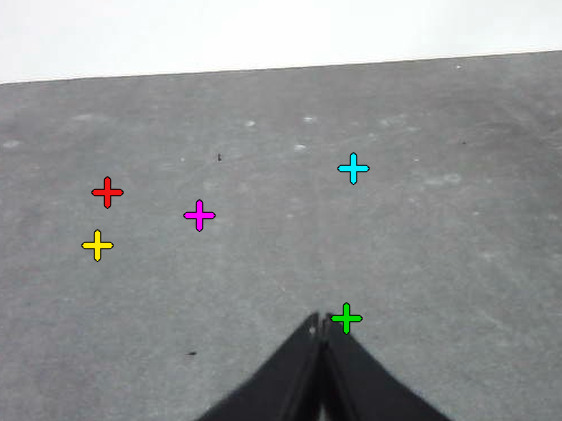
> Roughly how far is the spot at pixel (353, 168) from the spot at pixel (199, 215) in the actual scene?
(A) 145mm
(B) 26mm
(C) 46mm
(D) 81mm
(A)
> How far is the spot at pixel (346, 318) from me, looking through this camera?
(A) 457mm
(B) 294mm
(B)
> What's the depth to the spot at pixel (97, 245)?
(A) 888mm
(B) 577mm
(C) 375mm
(C)
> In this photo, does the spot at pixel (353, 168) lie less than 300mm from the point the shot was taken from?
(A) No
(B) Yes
(A)
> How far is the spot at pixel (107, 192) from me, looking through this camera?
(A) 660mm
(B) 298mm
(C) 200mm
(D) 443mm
(D)
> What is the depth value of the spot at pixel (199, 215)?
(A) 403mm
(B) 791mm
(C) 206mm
(A)
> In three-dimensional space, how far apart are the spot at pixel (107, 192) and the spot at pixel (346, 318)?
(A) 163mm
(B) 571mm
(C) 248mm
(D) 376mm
(C)
